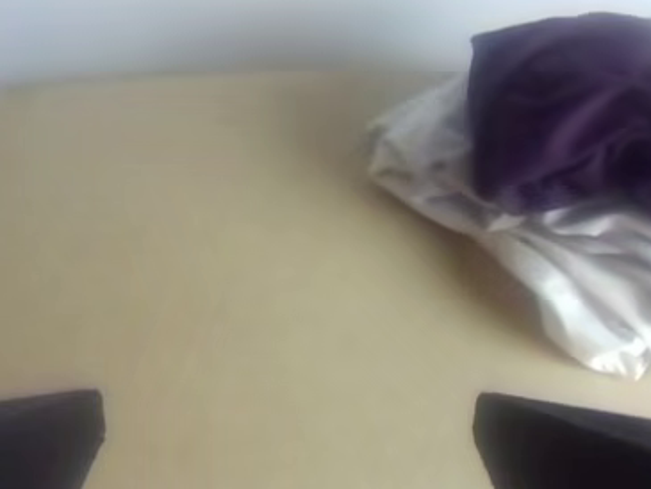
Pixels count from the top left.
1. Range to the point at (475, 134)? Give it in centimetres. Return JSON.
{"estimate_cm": 39.0}
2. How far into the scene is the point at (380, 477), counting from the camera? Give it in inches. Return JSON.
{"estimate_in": 13.8}
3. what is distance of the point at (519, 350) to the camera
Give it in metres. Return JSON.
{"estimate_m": 0.404}
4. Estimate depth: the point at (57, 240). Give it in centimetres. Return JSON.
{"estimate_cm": 47.8}
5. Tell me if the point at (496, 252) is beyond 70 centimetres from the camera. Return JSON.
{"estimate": false}
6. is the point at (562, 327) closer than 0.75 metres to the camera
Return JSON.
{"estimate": true}
